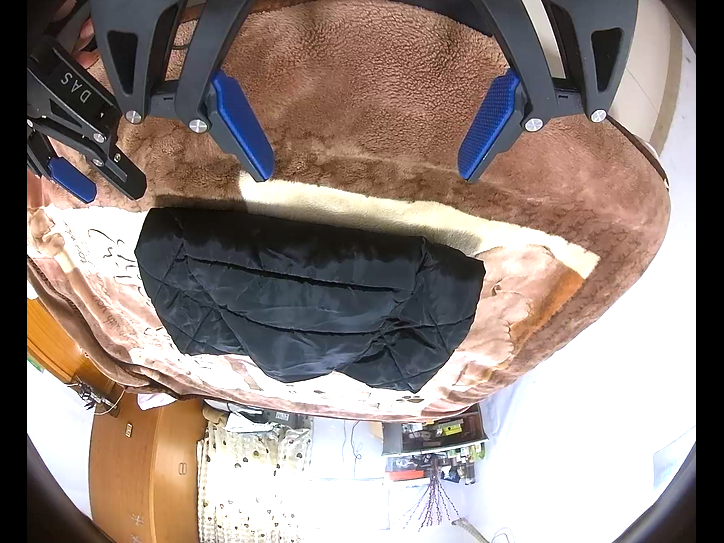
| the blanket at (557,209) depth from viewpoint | 28.0 centimeters |
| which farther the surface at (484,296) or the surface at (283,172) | the surface at (484,296) |
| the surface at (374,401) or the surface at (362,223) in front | the surface at (362,223) |
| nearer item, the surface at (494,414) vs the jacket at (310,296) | the jacket at (310,296) |
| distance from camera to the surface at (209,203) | 28.0 centimeters |
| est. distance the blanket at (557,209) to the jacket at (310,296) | 34.7 centimeters |
